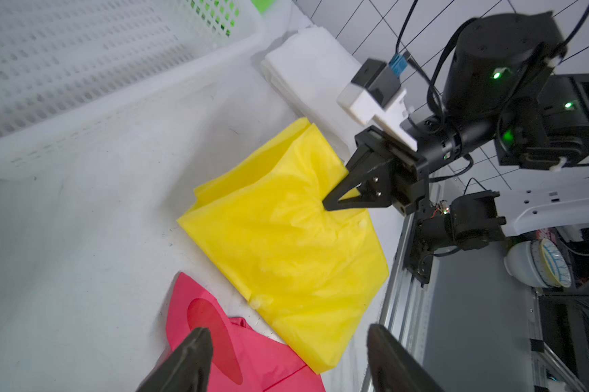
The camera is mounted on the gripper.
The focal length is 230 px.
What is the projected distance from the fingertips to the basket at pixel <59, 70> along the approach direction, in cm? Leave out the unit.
23

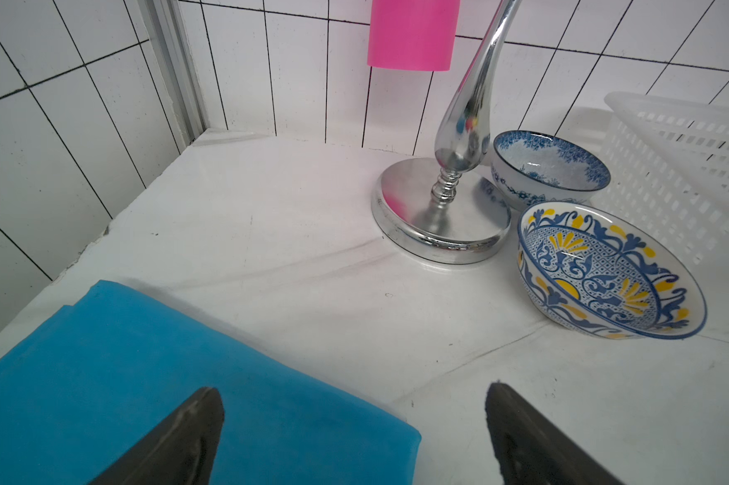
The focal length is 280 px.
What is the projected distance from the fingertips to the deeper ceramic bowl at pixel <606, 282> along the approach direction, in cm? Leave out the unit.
13

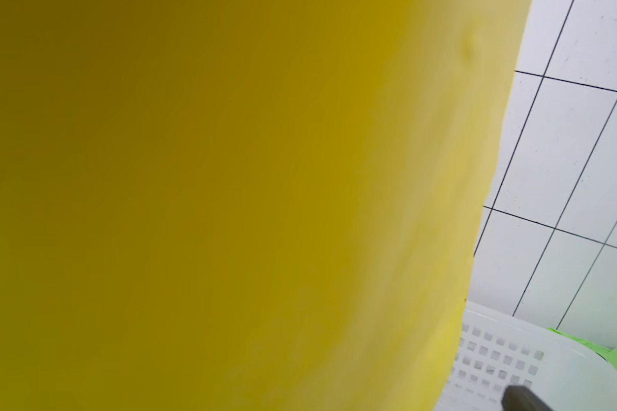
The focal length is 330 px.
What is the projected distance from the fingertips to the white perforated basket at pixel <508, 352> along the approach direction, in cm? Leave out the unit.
15

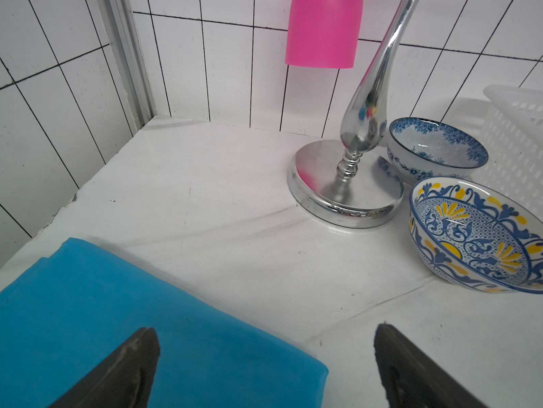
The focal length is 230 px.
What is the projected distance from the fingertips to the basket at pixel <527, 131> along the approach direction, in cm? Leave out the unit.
20

